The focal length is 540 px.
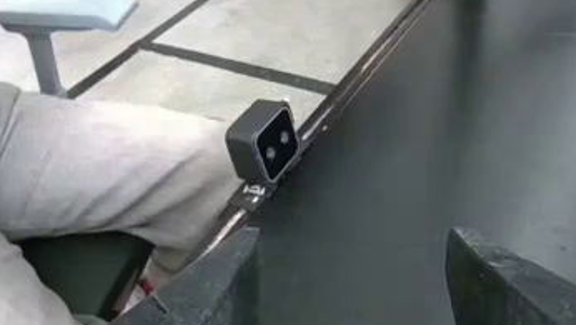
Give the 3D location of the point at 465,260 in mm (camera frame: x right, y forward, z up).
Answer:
(31, 95, -17)

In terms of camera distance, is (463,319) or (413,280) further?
(413,280)

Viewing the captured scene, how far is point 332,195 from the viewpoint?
15.07 inches

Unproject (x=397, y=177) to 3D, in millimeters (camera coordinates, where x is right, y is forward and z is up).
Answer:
(78, 384, -11)

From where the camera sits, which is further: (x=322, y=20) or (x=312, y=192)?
(x=322, y=20)

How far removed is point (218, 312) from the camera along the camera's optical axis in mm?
74

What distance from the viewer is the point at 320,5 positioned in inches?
94.54

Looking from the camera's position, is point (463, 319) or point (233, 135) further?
point (233, 135)

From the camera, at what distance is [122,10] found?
804mm

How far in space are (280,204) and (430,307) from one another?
0.427 feet

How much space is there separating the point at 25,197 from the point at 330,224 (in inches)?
21.17

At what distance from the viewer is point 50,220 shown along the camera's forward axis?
0.758m

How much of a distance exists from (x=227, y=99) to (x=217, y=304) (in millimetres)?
1953

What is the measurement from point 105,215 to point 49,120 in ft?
0.518

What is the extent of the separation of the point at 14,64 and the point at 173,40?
67.9 cm

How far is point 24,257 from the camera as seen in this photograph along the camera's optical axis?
0.772 metres

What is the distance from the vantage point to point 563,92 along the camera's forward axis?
42.0 centimetres

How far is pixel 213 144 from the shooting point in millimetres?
733

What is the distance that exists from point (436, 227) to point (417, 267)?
0.112ft

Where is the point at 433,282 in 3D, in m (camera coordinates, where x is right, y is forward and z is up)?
(0.086, 0.315, -0.070)

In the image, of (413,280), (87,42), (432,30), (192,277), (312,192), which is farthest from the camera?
(87,42)

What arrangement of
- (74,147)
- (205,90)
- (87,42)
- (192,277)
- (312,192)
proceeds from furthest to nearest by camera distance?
(87,42), (205,90), (74,147), (312,192), (192,277)

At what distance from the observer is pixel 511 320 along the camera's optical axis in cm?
7.9
